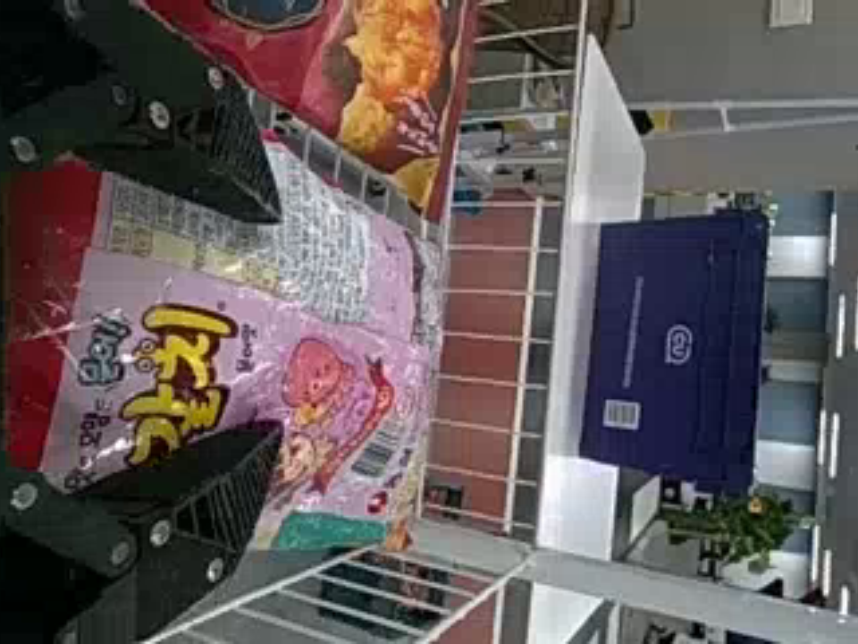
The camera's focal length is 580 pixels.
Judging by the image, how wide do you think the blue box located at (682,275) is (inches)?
That'd be about 12.3 in.
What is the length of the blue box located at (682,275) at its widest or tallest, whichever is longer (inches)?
19.5 in, roughly.
